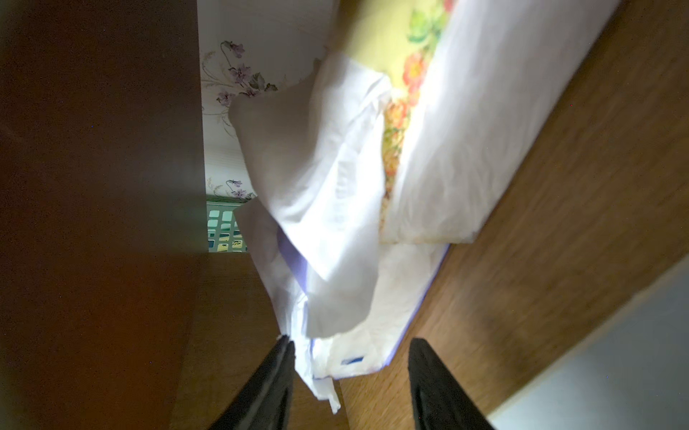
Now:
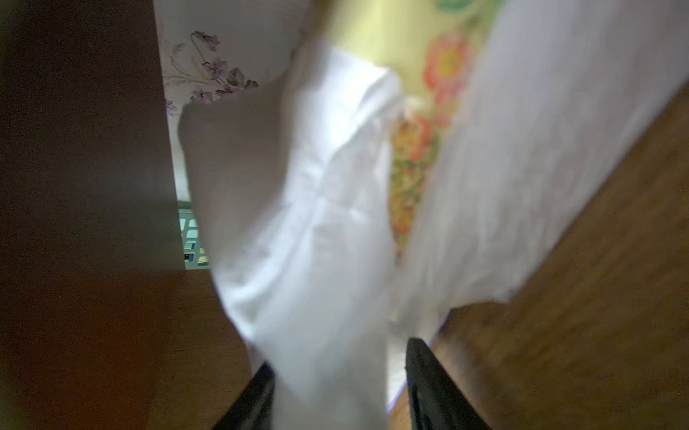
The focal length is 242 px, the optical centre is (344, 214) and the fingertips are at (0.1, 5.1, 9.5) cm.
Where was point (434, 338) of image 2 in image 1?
[427, 287]
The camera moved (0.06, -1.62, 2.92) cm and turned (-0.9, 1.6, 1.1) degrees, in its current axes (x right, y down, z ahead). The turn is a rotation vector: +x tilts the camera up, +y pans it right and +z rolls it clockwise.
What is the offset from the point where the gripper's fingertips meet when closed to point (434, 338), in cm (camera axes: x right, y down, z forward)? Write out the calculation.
Match in image 1: (427, 287)
Lens distortion: small
Without the rotation = (427, 287) rotated by (0.9, -1.6, -1.1) degrees = (420, 281)
Parallax in y = 281 - 338 = -57 px
Pixels from centre = 281 - 214 = 67 px
Depth = (focal length * move down - pixels from centre * move ahead) / parallax = (242 * (-1.62) - 67 * 2.92) / (-57) = (-392.04 - 195.64) / (-57) = -587.68 / (-57) = 10.3 cm
Right of the camera ≈ 3.8 cm
Down from the camera ≈ 4.9 cm
Offset = (right, down, depth) - fingertips = (3.8, 4.9, 10.3) - (0.1, 5.1, 9.5) = (3.7, -0.2, 0.8) cm
Would the fingertips close on that exact spot? maybe
